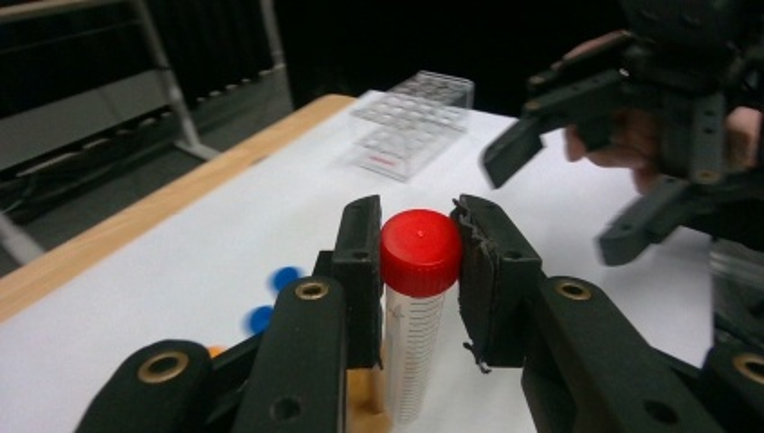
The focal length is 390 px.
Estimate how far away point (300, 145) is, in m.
0.556
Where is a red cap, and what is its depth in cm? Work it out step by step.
Pixel: (420, 255)
Endpoints: (420, 210), (420, 296)
Apparent span = 296 − 210 = 86 px
True span ≈ 2.2 cm
Depth = focal length × true span ÷ apparent span = 390 × 2.2 ÷ 86 = 10.0 cm
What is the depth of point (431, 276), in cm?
9.2
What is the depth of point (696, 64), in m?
0.183
